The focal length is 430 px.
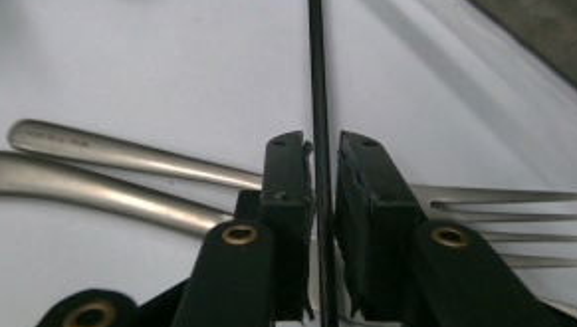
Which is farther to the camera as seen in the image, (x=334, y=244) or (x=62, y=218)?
(x=62, y=218)

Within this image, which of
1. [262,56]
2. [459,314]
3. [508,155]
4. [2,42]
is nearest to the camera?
[459,314]

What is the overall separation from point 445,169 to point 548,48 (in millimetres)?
54

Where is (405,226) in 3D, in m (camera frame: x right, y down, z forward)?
(0.019, 0.010, 0.072)

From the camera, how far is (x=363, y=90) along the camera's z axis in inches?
6.03

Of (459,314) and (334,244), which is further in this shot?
(334,244)

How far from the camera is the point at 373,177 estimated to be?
8.0 centimetres

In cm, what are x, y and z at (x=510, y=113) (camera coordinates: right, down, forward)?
(7.3, -1.6, 14.2)

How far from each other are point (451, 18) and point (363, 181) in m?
0.110

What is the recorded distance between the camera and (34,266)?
14.4 cm

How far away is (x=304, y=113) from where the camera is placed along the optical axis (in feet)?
0.502

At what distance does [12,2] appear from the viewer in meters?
0.201

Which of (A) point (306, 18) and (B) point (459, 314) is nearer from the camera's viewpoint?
(B) point (459, 314)

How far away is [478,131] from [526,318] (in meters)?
0.099

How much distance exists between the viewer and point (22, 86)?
178 mm

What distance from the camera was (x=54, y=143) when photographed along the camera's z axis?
0.520ft

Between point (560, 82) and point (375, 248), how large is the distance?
0.112 meters

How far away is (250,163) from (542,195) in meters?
0.089

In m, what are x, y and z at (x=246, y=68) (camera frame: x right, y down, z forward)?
(-0.016, -0.037, 0.164)

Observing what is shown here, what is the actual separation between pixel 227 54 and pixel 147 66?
0.109ft

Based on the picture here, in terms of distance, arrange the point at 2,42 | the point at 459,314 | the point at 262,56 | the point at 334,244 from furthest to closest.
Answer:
1. the point at 2,42
2. the point at 262,56
3. the point at 334,244
4. the point at 459,314

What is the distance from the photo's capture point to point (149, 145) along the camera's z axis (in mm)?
156

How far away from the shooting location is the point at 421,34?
0.522 ft
